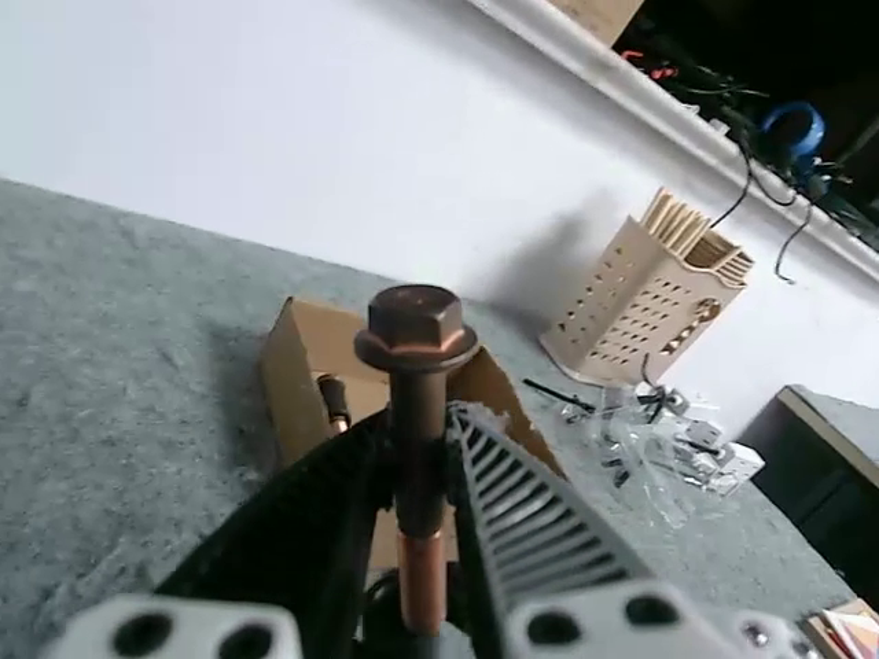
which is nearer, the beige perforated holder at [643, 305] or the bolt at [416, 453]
the bolt
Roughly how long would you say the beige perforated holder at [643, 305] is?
roughly 193 millimeters
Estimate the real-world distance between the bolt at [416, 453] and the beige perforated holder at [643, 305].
roughly 475 millimeters
